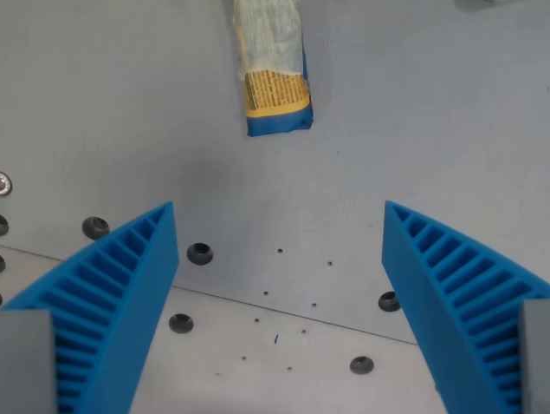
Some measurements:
From the viewpoint of this photo, pixel x=293, y=258 is 357 millimeters away.
Of pixel x=104, y=134 and pixel x=307, y=391, the one sitting further away is pixel x=307, y=391.
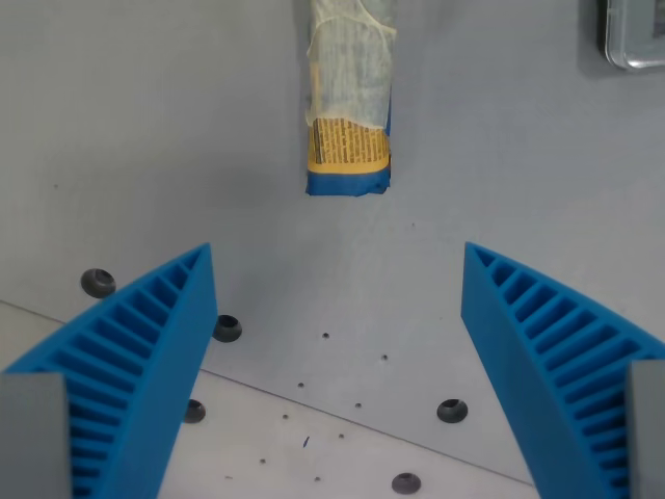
From the viewpoint of this photo, pixel x=315, y=224 is 315 millimeters away.
Of pixel x=516, y=479 and pixel x=270, y=69, the one sitting further away is pixel x=516, y=479.
